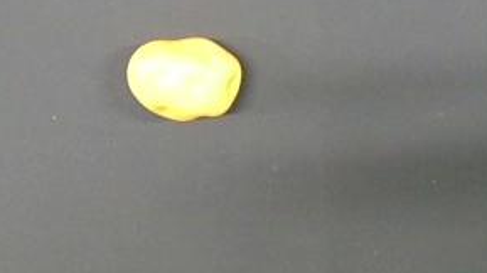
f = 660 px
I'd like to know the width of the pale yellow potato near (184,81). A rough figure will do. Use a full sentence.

The physical width of the pale yellow potato near (184,81) comes out to 9 cm.

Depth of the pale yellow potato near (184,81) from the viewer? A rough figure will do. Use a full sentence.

The pale yellow potato near (184,81) has a depth from the camera of 52 cm.

